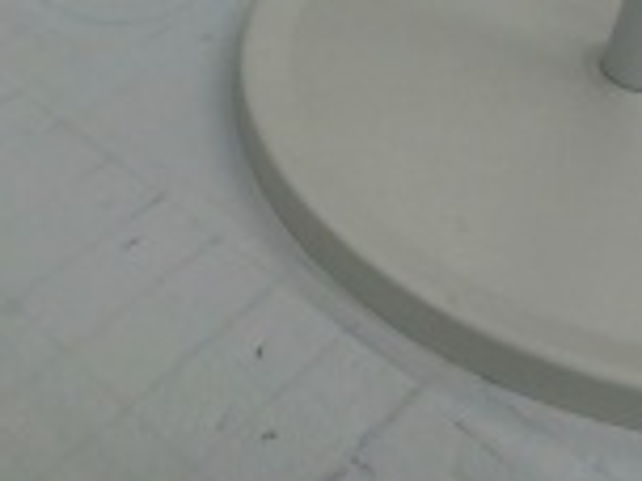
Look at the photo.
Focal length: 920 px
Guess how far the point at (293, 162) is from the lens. 0.221 m.
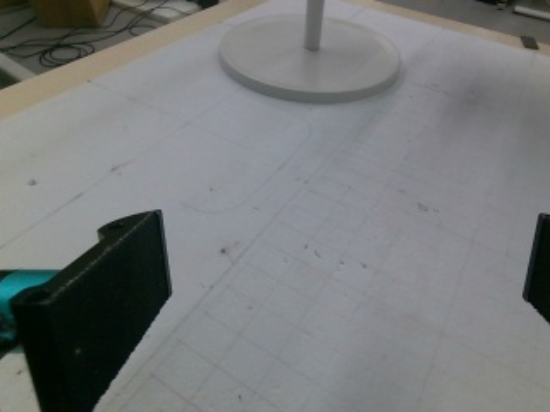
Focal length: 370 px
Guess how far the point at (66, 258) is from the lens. 0.233 m.
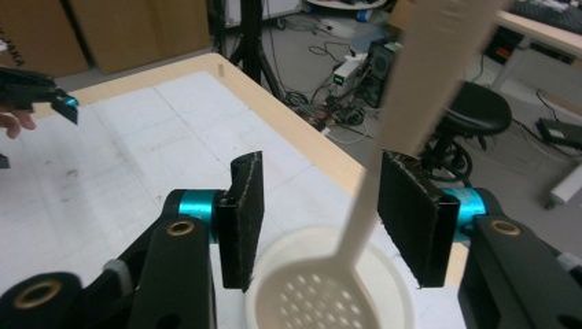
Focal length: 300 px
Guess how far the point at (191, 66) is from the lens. 0.748 m.
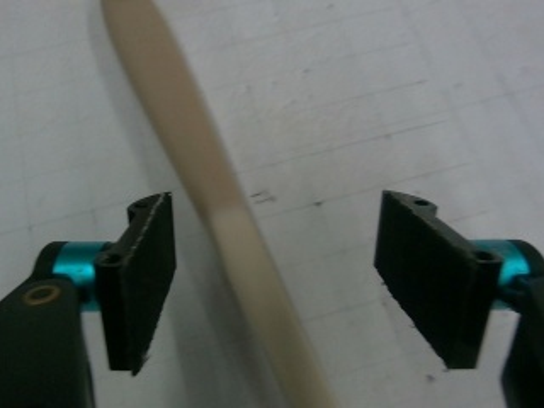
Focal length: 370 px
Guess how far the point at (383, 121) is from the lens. 0.153 m.
